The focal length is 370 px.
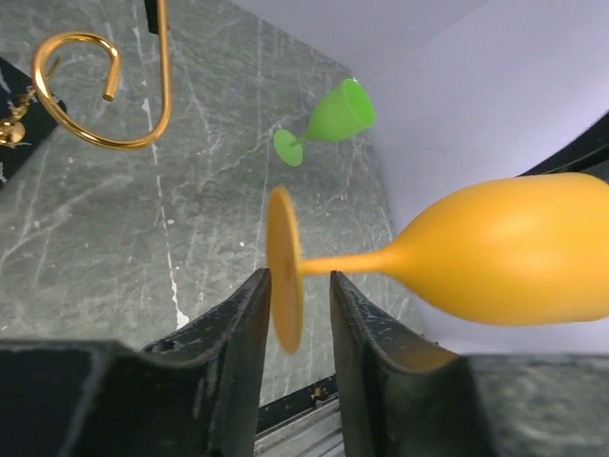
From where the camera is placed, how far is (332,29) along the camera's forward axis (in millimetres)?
838

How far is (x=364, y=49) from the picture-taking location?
92.2cm

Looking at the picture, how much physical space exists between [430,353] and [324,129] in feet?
1.878

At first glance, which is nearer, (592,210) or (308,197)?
(592,210)

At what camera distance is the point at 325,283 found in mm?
659

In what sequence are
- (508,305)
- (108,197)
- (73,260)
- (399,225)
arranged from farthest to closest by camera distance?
(399,225)
(108,197)
(73,260)
(508,305)

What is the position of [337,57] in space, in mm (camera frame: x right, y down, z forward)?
(86, -440, 942)

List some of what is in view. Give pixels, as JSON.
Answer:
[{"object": "green glass", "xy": [328, 119]}]

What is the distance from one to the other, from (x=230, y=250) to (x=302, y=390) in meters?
0.233

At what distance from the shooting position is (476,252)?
165 millimetres

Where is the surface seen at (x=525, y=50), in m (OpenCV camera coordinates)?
(0.462, -0.374, 0.766)

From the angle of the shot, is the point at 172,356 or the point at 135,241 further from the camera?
the point at 135,241

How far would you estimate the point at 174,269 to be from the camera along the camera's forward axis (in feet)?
1.501

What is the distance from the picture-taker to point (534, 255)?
15.9cm

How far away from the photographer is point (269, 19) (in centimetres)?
77.7

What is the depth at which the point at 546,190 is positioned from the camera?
0.176 metres

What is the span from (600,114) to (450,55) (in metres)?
0.342

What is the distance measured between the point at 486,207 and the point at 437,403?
0.518 ft
